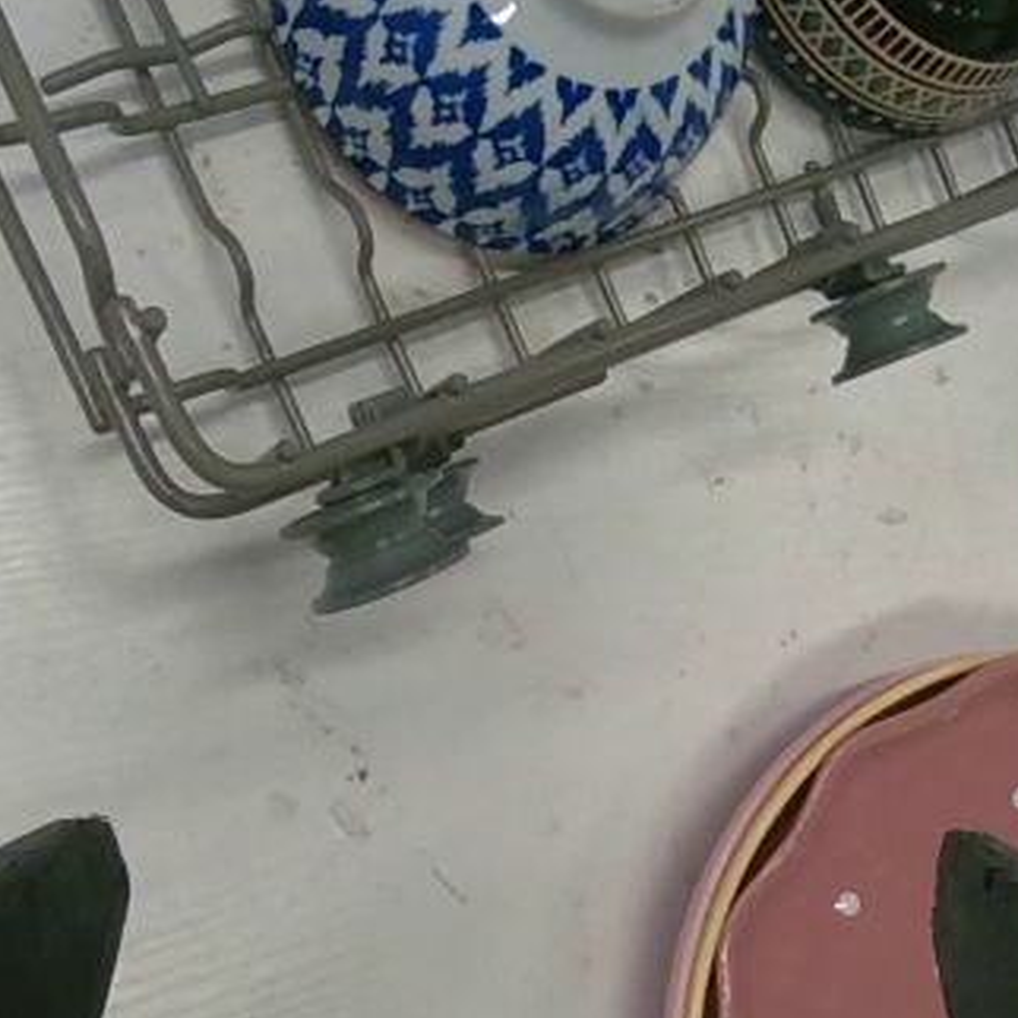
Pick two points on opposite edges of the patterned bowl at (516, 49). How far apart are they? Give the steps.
Physical size ~ 9.9 cm
Edge pixels: (298, 88), (738, 88)
Size in pixels = 738 - 298 = 440 px
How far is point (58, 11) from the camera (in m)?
0.29
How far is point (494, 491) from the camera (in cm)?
33.7
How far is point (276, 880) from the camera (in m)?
0.32
